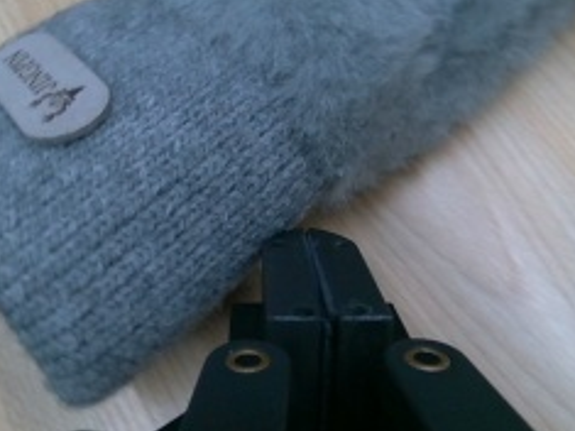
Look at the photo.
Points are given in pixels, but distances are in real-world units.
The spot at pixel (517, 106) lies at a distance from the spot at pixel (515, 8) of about 23 mm.
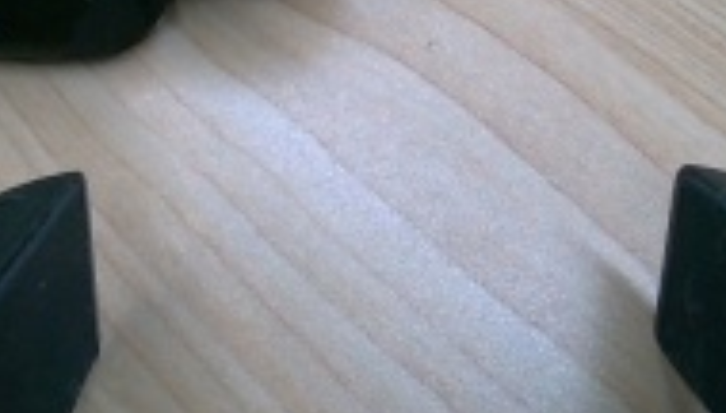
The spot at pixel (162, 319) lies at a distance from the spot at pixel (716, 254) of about 64 mm.
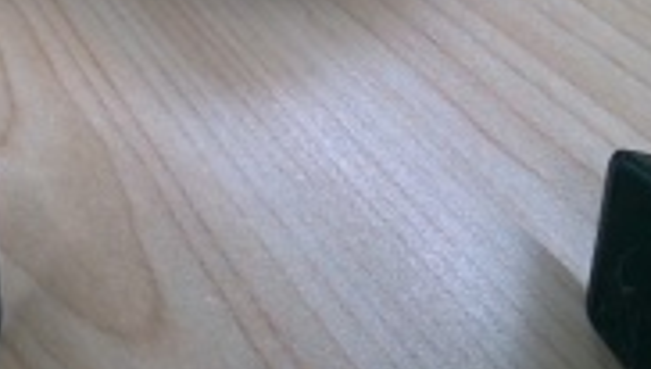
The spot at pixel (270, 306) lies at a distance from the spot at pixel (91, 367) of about 24 mm.
